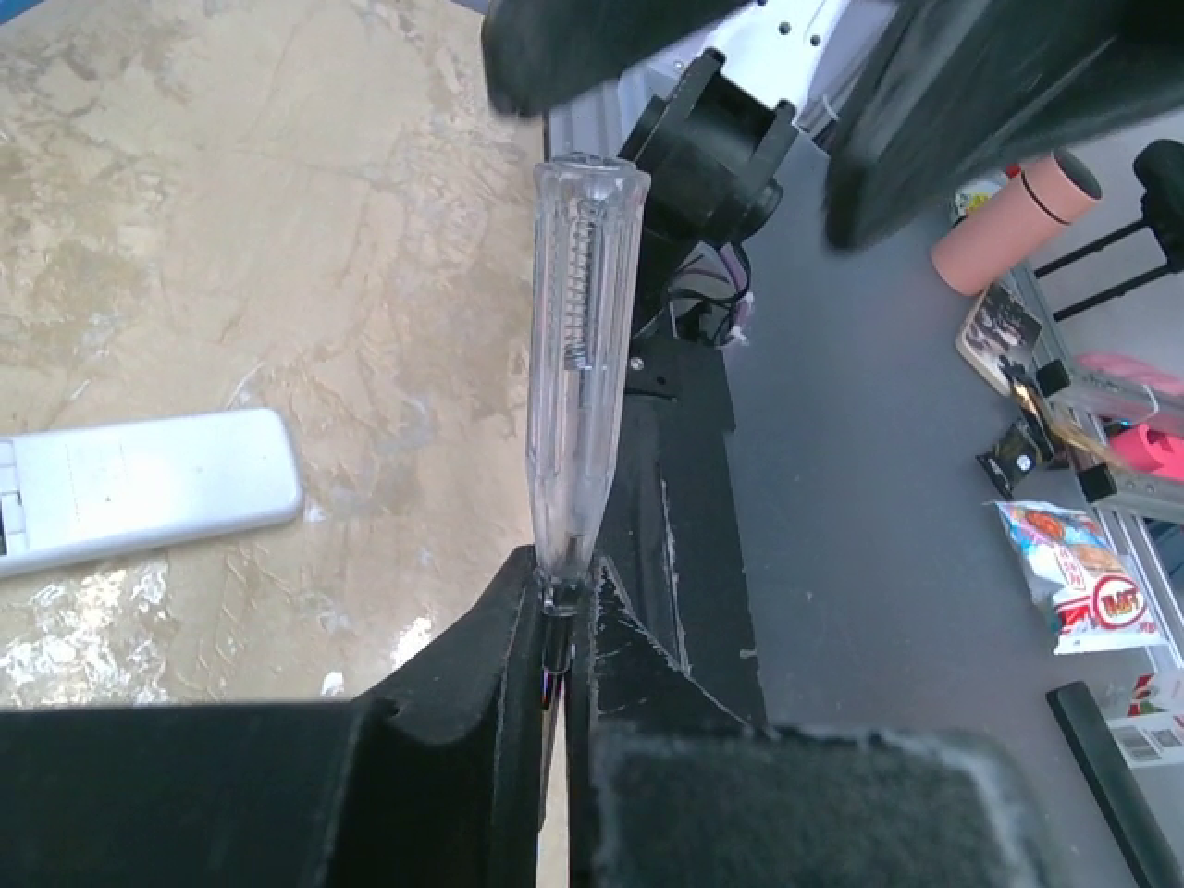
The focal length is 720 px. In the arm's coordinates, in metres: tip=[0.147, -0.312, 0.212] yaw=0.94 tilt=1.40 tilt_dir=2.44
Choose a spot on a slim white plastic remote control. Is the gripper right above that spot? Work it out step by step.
Slim white plastic remote control: at (104, 491)
Where the gripper would land: (564, 568)
Error right in the image: about -0.127 m
Error up in the image: about 0.077 m
Image right, in the arm's axes = (cos(yaw), sin(yaw)) = (cos(0.94), sin(0.94)) = (0.590, 0.808)
Image up, in the arm's axes = (-sin(yaw), cos(yaw)) = (-0.808, 0.590)
Move = error right * image right + error up * image up = -0.127 * (0.590, 0.808) + 0.077 * (-0.808, 0.590) = (-0.137, -0.057) m
Target = tip + move = (0.147, -0.312) + (-0.137, -0.057) = (0.010, -0.369) m
Length of the move = sqrt((-0.137)^2 + (-0.057)^2) = 0.148 m
Lined up (within 0.02 m)? 0.148 >= 0.02, so no
